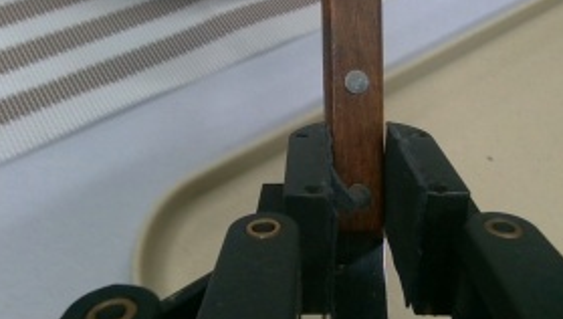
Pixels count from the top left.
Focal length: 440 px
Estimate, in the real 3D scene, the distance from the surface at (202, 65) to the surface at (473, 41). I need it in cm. 12.5 cm.
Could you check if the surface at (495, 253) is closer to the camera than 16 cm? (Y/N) Y.
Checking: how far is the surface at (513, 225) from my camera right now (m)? 0.072 m.
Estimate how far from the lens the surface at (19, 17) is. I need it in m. 0.190 m.
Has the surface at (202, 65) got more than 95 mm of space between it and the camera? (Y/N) Y.
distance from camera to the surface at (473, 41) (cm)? 20.0 cm.
